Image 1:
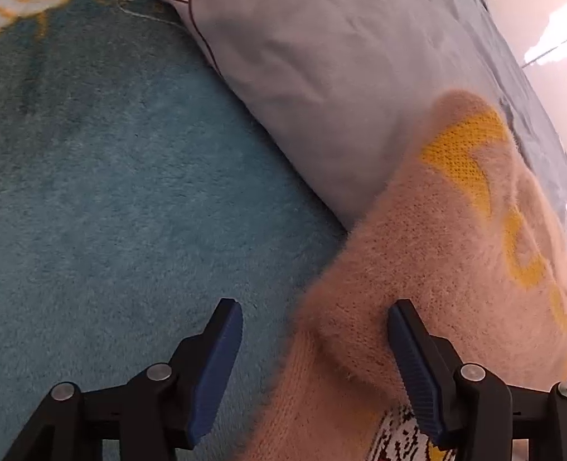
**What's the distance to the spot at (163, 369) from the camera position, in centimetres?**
7.7cm

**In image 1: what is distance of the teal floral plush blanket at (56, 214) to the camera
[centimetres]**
12.3cm

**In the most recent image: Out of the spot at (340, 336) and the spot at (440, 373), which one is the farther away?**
the spot at (340, 336)

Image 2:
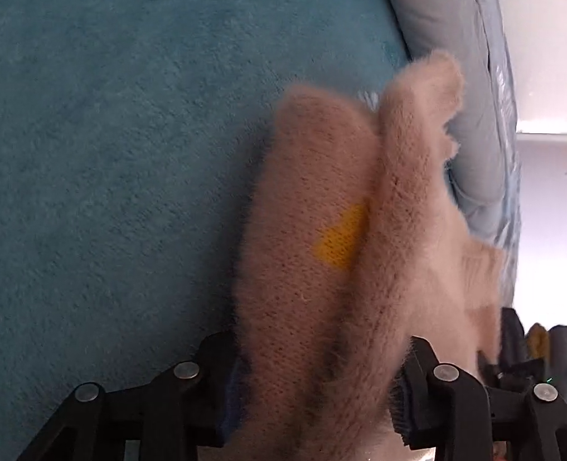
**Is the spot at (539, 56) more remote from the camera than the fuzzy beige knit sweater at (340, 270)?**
yes

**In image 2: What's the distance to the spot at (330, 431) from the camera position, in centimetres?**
8.6cm

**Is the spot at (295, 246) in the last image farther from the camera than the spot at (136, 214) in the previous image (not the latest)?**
no

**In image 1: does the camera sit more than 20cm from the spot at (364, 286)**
no

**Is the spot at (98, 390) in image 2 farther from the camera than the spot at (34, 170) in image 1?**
no

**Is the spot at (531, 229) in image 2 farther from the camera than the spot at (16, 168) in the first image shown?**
yes

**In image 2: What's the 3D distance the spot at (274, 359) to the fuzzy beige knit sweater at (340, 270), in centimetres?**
3.3cm

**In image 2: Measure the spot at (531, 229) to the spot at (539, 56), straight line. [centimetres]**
125.4cm

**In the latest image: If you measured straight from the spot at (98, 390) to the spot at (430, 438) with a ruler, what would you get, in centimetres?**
8.5cm

